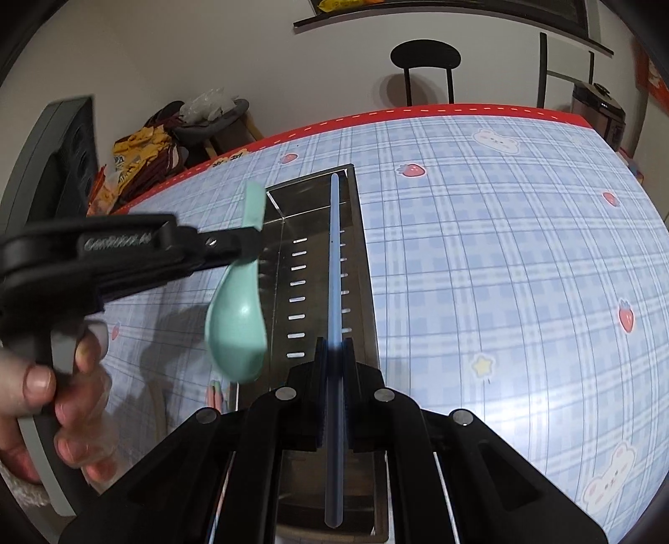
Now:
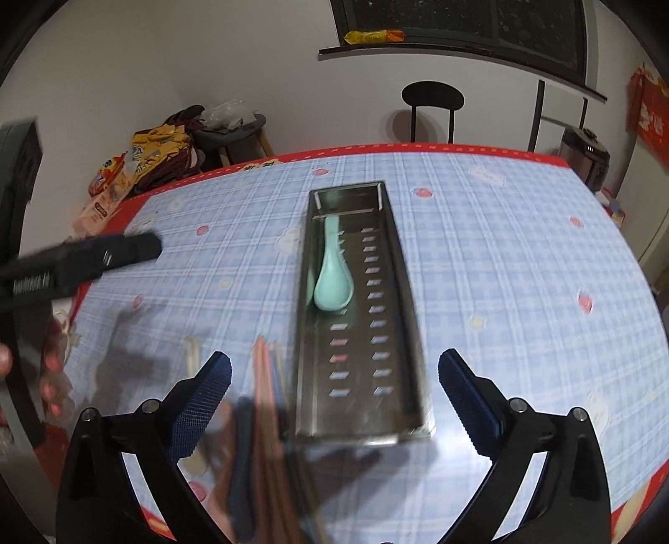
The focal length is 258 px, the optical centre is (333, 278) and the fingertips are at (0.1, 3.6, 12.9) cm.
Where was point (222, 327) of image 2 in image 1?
[181, 367]
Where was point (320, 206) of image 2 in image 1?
[278, 206]
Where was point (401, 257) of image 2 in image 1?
[367, 273]
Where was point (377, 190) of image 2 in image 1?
[345, 177]
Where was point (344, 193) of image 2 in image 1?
[303, 187]
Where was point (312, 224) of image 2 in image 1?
[267, 232]
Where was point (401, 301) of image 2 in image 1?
[364, 342]
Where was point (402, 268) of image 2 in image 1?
[366, 290]
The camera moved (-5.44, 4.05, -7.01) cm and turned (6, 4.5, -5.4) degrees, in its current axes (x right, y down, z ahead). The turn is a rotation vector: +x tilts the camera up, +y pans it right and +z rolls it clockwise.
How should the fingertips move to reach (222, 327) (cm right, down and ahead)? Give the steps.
In image 1: (181, 367)
Lens distortion: too large to triangulate
Depth by eye ≈ 26.2 cm
Right of the camera ≈ -12.3 cm
Down from the camera ≈ 5.4 cm
Offset = (right, down, depth) - fingertips = (-12.3, 5.4, 26.2) - (0.1, 3.6, 12.9) = (-12.4, 1.8, 13.3) cm
Is that point where the fingertips would close? no
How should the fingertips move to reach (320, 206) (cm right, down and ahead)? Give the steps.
In image 1: (278, 206)
Lens distortion: small
Corrected for the turn = (278, 206) rotated by (-6, -4.5, 5.4) degrees = (264, 228)
Disparity in x = 264 - 320 = -56 px
Pixels from centre = 264 - 333 = -69 px
Depth = (focal length * move right - pixels from centre * move ahead) / disparity = (258 * (-5.44) - (-69) * (-7.01)) / (-56) = (-1403.52 - 483.69) / (-56) = -1887.21 / (-56) = 33.7 cm
Right of the camera ≈ -1.7 cm
Down from the camera ≈ -9.6 cm
Offset = (right, down, depth) - fingertips = (-1.7, -9.6, 33.7) - (0.1, 3.6, 12.9) = (-1.8, -13.2, 20.8) cm
Is that point where the fingertips would close? no
